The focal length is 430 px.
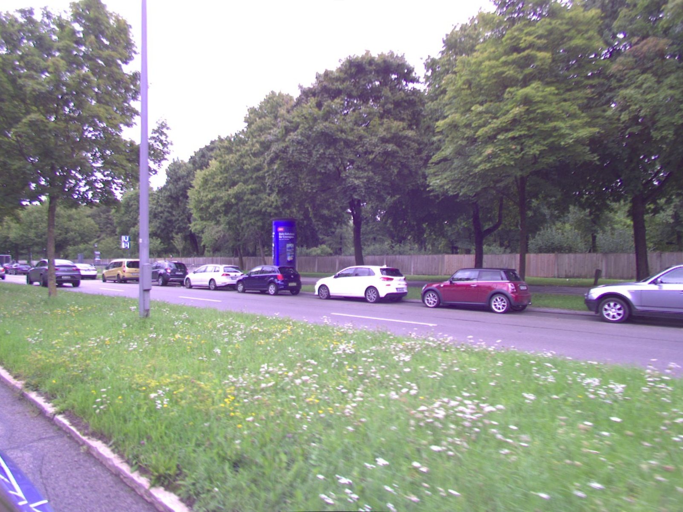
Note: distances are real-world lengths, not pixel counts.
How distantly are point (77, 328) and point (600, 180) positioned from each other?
21860mm

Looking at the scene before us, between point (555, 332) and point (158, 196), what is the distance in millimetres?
71170

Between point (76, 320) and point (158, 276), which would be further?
point (158, 276)

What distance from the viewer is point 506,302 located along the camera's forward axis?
43.2 ft

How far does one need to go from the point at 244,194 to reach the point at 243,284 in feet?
30.4

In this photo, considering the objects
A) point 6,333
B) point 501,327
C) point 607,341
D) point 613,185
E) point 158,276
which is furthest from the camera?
point 158,276

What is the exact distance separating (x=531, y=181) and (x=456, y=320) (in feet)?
24.9

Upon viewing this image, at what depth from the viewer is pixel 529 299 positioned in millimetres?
13635

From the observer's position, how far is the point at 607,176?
17.7 meters

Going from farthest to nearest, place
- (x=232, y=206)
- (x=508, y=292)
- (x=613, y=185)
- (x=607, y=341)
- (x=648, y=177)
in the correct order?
(x=232, y=206) → (x=613, y=185) → (x=648, y=177) → (x=508, y=292) → (x=607, y=341)

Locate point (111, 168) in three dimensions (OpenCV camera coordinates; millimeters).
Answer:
(-6134, -2266, 11335)

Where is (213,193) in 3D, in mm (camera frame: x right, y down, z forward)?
(-9436, -4454, 31254)

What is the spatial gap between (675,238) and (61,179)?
53491 millimetres

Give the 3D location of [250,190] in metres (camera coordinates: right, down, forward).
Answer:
(-6.26, -4.37, 29.22)

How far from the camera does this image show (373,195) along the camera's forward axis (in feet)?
58.8

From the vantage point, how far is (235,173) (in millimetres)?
33936

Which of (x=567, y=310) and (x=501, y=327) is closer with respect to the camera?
(x=501, y=327)

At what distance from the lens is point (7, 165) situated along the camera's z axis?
34.2ft

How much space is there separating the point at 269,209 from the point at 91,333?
72.5 ft

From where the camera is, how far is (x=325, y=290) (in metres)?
18.4

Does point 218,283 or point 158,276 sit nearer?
point 218,283

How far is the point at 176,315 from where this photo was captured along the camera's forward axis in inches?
386

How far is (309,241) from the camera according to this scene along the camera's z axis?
59.7 metres
